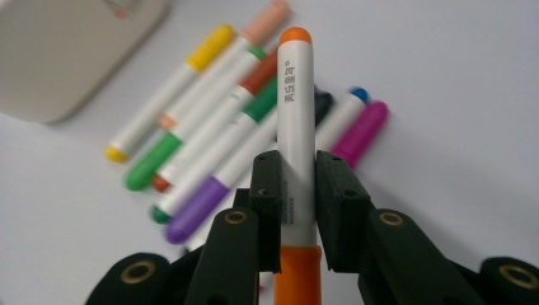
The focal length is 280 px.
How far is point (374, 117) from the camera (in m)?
0.168
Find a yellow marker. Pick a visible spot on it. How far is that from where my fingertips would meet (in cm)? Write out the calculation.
Where the fingertips would meet: pixel (291, 168), depth ≈ 11.2 cm
Yellow marker: pixel (134, 132), depth ≈ 20.0 cm
Forward = object depth − fingertip depth = 20.0 − 11.2 = 8.8 cm
Right of the fingertips ≈ -10.7 cm
Down from the fingertips ≈ -2.1 cm
Distance = √(forward² + right² + down²) = √(8.8² + (-10.7)² + (-2.1)²) = 14.0 cm
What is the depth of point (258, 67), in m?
0.192
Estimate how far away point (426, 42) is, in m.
0.185
